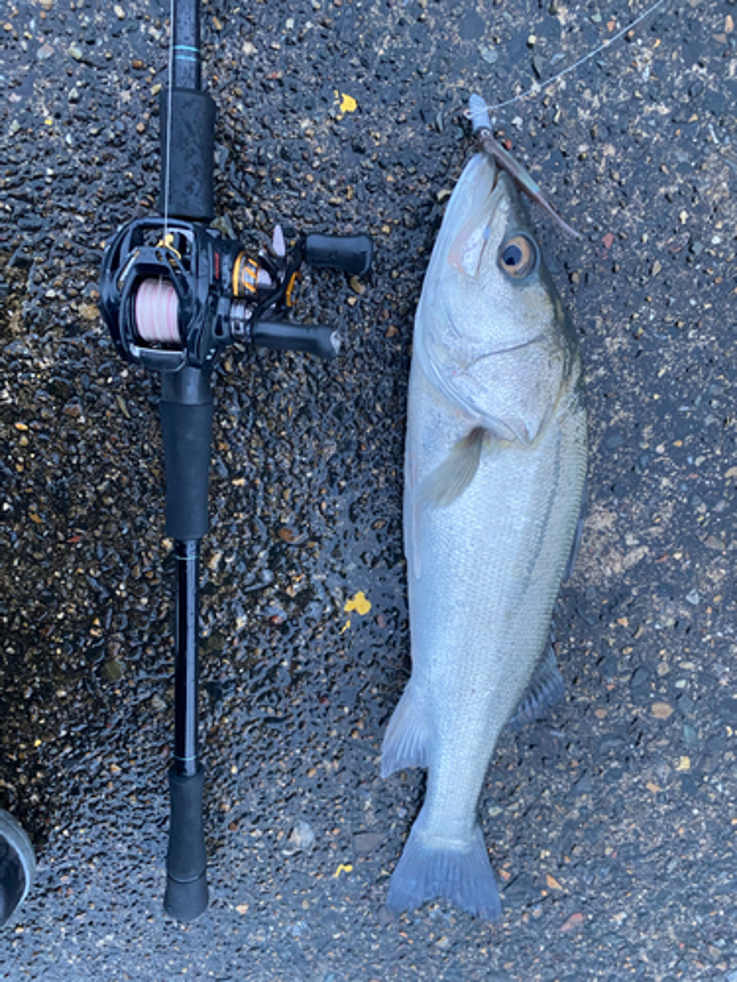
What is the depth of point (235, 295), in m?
0.307
